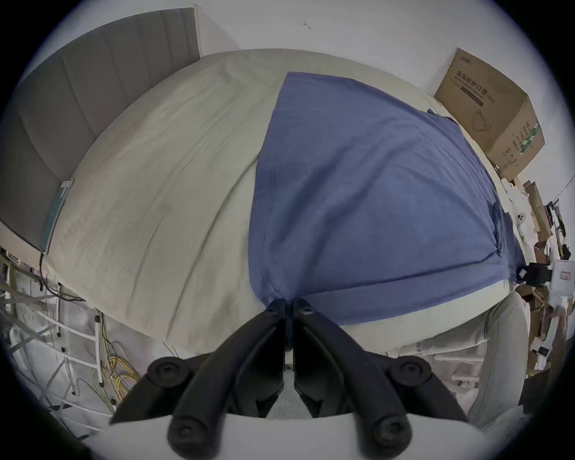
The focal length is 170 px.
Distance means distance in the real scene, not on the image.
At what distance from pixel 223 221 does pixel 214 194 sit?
3.2 cm

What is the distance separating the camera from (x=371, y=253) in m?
0.147

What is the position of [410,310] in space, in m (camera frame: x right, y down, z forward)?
(0.118, 0.077, 0.127)

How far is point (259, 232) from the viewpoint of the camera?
145 millimetres

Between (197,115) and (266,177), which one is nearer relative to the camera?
(266,177)

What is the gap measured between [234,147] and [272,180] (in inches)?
2.84

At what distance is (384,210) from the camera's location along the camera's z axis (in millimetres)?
166

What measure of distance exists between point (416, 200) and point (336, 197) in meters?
0.115

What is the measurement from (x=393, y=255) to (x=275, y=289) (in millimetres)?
117

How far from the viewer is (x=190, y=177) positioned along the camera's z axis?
16.5cm

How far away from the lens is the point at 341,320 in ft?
0.407

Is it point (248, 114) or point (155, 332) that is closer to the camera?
point (155, 332)

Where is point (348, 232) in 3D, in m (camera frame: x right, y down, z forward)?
(0.057, 0.002, 0.152)

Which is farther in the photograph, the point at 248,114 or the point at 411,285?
the point at 248,114

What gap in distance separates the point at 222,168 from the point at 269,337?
16.7 cm

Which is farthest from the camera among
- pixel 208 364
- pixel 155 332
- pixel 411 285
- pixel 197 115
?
pixel 197 115

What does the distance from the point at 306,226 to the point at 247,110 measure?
0.710 feet

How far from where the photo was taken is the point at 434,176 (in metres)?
0.201

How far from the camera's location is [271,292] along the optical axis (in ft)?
0.423

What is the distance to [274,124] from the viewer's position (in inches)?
8.25

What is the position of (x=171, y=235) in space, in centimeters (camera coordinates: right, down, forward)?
(-10.9, 0.5, 13.8)

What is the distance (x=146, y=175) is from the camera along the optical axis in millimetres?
165

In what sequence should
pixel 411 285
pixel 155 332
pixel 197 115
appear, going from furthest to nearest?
1. pixel 197 115
2. pixel 411 285
3. pixel 155 332
